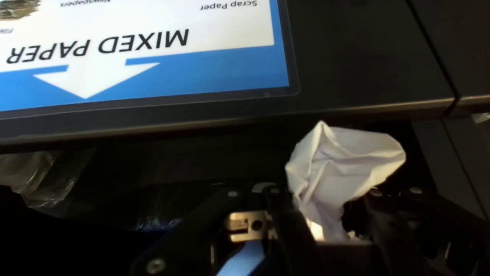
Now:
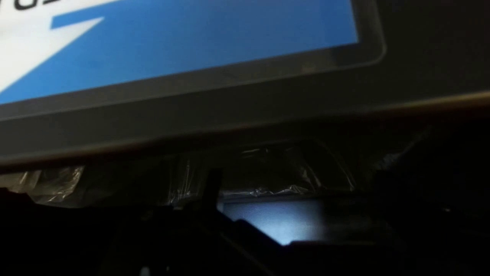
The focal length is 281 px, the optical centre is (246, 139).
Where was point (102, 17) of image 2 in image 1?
[159, 63]
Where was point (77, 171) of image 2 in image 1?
[71, 181]
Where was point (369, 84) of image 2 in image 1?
[293, 103]
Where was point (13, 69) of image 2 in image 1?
[100, 84]
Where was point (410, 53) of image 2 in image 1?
[309, 92]
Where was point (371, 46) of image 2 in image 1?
[294, 88]
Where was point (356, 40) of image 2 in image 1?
[288, 85]
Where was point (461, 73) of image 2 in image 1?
[328, 101]
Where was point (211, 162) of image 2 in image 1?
[181, 193]
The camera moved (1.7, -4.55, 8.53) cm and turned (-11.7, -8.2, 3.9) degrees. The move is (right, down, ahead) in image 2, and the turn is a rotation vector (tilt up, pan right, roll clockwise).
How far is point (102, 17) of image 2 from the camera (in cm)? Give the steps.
Same point in image 1: (159, 63)
Lens distortion: small
Without the rotation = (159, 63) rotated by (11.7, 8.2, -3.9) degrees = (190, 6)
Parallax in x = 190 − 102 = 88 px
Pixels from centre = 190 − 246 = -56 px
Depth = (focal length × move right − pixels from centre × move ahead) ÷ parallax = (281 × 1.7 − (-56) × 8.53) ÷ 88 = (477.7 − (-477.68)) ÷ 88 = 955.38 ÷ 88 = 10.9 cm
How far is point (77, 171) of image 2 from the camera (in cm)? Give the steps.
Same point in image 1: (71, 181)
Lens distortion: small
Without the rotation = (71, 181) rotated by (11.7, 8.2, -3.9) degrees = (125, 132)
Parallax in x = 125 − 77 = 48 px
Pixels from centre = 125 − 246 = -121 px
Depth = (focal length × move right − pixels from centre × move ahead) ÷ parallax = (281 × 1.7 − (-121) × 8.53) ÷ 48 = (477.7 − (-1032.13)) ÷ 48 = 1509.83 ÷ 48 = 31.5 cm
